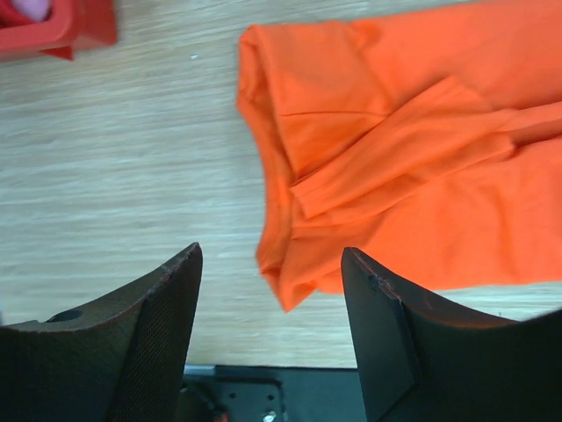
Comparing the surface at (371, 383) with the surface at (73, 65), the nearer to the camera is the surface at (371, 383).
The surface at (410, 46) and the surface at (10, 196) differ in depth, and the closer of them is the surface at (410, 46).
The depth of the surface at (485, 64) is 26 cm.
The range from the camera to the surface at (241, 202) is 32 cm.
